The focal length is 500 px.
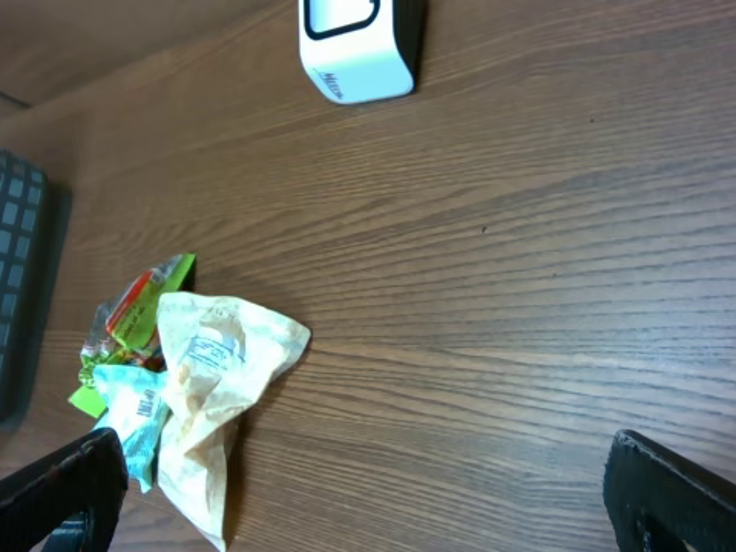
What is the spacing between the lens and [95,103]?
718 millimetres

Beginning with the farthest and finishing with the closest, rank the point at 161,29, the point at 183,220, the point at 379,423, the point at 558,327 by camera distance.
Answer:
the point at 161,29 → the point at 183,220 → the point at 379,423 → the point at 558,327

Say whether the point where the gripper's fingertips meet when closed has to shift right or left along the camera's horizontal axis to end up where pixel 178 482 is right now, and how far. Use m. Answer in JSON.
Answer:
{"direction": "left", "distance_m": 0.145}

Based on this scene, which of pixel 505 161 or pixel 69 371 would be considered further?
pixel 69 371

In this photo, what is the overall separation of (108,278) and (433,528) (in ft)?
1.54

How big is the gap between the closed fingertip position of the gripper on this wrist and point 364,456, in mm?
285

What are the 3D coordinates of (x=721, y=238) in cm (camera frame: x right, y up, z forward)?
(20.0, 2.1, 28.1)

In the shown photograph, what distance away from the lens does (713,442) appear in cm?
26.1

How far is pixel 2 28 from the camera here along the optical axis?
0.69 m

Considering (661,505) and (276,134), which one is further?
(276,134)

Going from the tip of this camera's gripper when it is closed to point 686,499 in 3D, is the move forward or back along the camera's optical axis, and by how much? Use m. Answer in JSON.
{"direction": "back", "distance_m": 0.022}

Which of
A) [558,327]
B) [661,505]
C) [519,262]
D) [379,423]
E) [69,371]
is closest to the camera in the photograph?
[661,505]

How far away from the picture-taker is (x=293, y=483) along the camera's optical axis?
1.273ft

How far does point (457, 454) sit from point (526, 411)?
0.05m

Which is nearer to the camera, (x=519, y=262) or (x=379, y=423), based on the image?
(x=519, y=262)

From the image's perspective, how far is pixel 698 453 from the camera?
10.37 inches

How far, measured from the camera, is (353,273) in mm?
406

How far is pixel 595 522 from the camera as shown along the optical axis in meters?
0.28

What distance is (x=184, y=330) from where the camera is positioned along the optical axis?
41.7cm

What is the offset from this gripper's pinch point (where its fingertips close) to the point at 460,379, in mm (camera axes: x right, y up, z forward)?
(64, -36, 244)

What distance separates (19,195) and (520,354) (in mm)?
635

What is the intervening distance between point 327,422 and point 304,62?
29.3 cm

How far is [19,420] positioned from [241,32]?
0.55m

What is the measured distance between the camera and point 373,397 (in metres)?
0.37

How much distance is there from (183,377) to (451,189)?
0.26 metres

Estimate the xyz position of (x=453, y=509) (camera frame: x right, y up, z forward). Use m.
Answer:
(0.055, -0.151, 0.321)

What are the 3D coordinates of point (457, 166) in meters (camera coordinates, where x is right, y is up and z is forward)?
(0.068, 0.084, 0.380)
